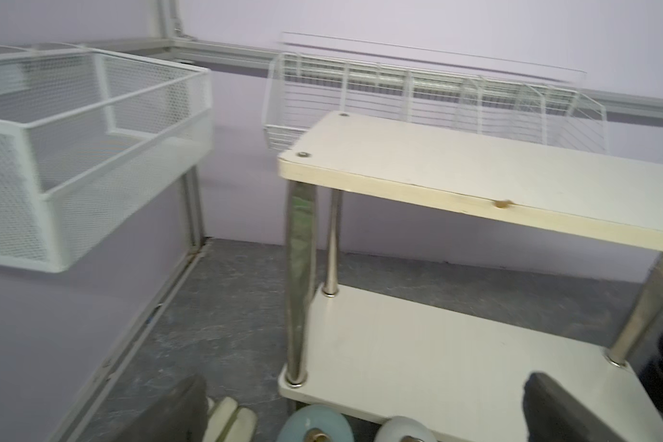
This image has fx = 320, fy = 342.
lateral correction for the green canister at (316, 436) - left
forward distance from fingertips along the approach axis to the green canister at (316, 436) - 135 mm
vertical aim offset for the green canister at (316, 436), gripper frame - down: 256 mm
